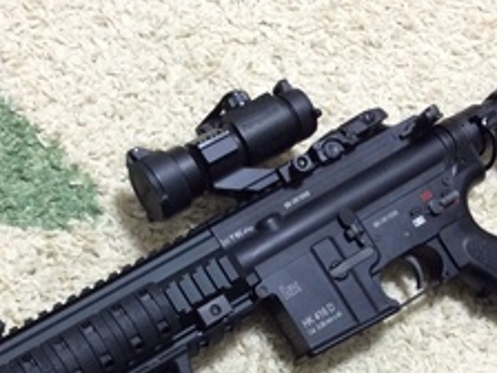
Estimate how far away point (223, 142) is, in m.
0.639
